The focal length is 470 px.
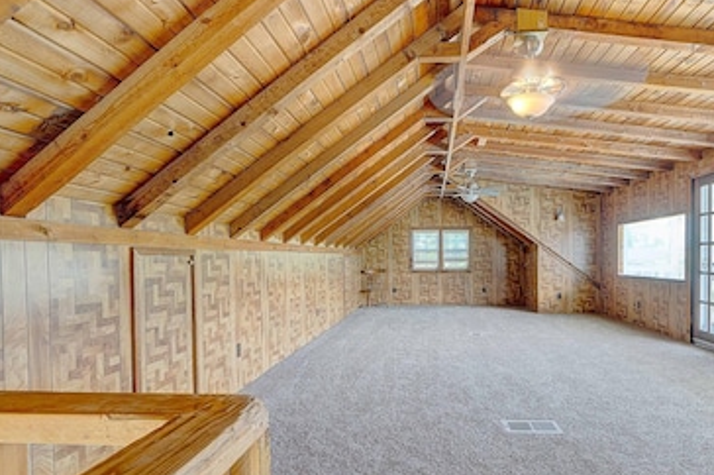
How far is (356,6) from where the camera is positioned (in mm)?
2472

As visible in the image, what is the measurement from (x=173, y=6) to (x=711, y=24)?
3084 millimetres

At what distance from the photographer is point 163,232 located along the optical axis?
3.22 m

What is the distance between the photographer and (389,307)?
1030 centimetres

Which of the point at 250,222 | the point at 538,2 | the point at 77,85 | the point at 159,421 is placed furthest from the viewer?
the point at 250,222

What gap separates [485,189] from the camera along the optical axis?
28.1 feet

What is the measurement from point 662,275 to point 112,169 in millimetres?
7213

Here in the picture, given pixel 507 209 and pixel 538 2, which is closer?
pixel 538 2

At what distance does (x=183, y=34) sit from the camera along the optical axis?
190 centimetres

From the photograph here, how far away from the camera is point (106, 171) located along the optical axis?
249 centimetres

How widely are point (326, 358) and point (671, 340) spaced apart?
462 cm

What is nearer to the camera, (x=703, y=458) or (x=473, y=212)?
(x=703, y=458)

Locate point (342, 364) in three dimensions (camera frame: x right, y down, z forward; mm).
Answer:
(-125, 1412, 5179)

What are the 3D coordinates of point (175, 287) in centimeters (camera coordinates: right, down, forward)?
(-123, 36, 341)

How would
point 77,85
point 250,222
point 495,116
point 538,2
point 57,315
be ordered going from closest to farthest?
point 77,85 → point 57,315 → point 538,2 → point 250,222 → point 495,116

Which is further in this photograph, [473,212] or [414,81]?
[473,212]

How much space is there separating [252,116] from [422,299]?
27.9 feet

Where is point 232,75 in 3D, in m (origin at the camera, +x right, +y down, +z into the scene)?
(-0.58, -0.78, 2.42)

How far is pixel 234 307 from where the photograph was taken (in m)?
4.34

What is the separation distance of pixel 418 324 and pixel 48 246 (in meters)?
6.08

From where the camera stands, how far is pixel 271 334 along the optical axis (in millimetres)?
5192

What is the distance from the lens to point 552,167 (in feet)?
24.3

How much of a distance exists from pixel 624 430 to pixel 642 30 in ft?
8.63
